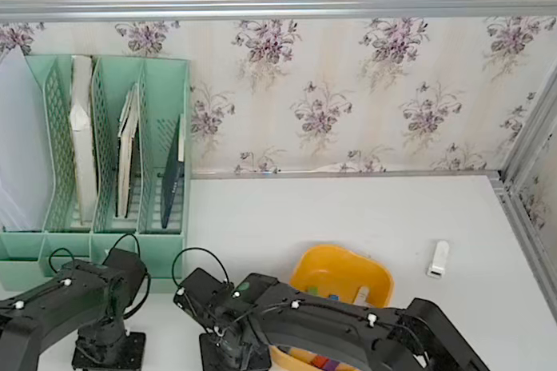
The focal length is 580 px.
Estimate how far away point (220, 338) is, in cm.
71.6
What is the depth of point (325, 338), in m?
0.608
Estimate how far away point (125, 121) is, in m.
1.019
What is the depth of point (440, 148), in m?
1.240
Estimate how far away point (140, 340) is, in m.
0.875
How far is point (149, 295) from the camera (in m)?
0.863
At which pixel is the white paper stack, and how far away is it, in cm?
(0, 134), 96.5 cm
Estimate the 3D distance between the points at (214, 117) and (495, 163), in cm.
62.5
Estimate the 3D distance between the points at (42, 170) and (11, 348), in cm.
63.9
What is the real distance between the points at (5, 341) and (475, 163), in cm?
110.2
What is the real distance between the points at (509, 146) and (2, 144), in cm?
100.9
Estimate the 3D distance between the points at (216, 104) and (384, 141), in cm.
36.7
